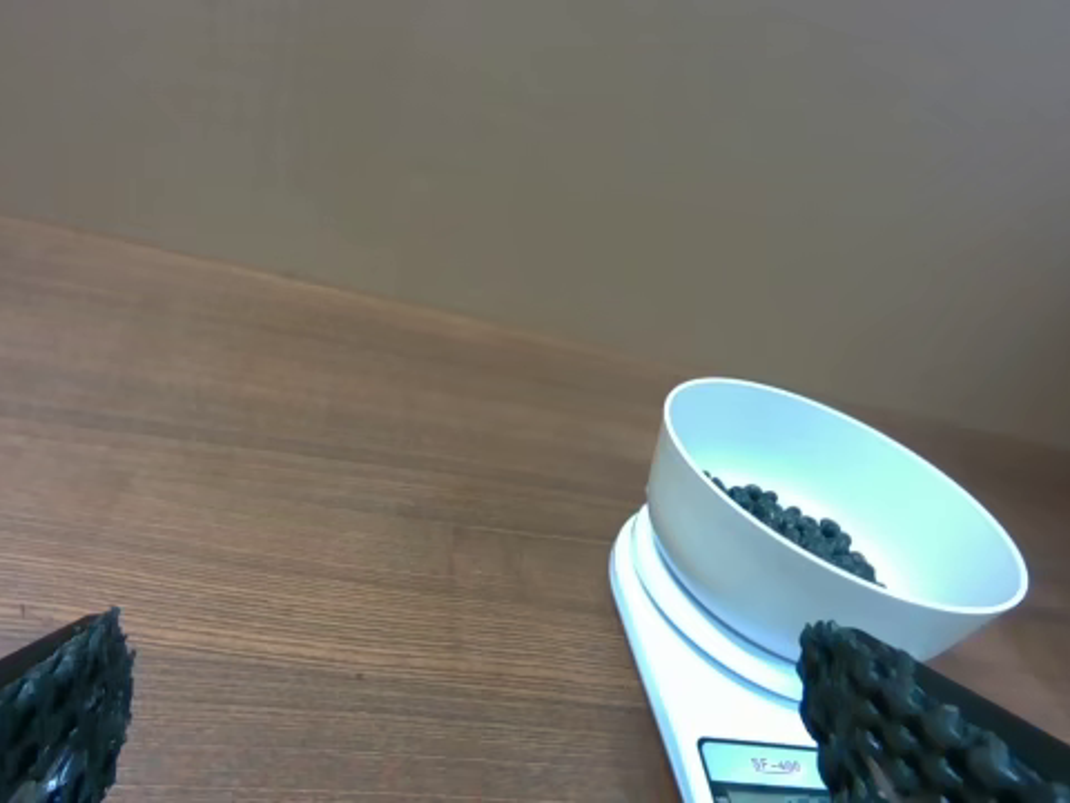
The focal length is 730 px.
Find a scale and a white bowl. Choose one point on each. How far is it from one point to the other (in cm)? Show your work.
Scale: at (721, 688), depth ≈ 30.9 cm
White bowl: at (745, 433), depth ≈ 40.8 cm
Offset in the image plane ≈ 11.4 cm
Depth offset = 40.8 − 30.9 = 9.9 cm
Straight-line distance = √(offset in the image plane² + depth offset²) = √(11.4² + 9.9²) = 15.1 cm
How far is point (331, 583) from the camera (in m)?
0.332
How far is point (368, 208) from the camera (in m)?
0.581
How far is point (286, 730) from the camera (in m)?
0.265
